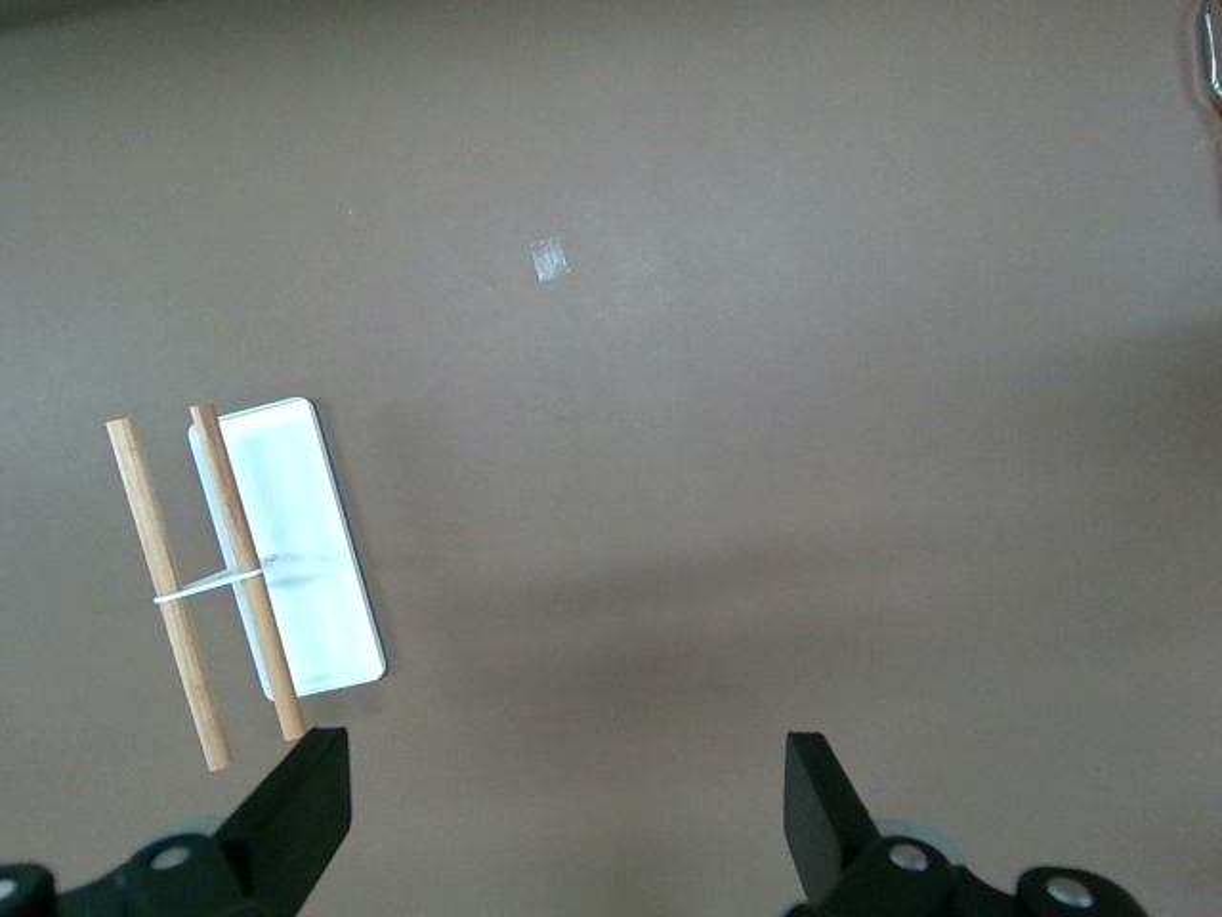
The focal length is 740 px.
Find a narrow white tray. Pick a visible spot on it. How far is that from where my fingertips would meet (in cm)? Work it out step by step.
Where the fingertips would meet: at (570, 746), depth: about 16.4 cm
Narrow white tray: at (273, 440), depth: about 60.0 cm
Forward = object depth - fingertip depth = 60.0 - 16.4 = 43.6 cm
Right of the fingertips: about -26.9 cm
Down from the fingertips: about -8.4 cm
Total distance = sqrt(forward^2 + right^2 + down^2) = sqrt(43.6^2 + (-26.9)^2 + (-8.4)^2) = 51.9 cm
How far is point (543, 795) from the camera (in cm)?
61.9
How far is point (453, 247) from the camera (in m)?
0.58
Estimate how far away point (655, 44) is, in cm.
55.5
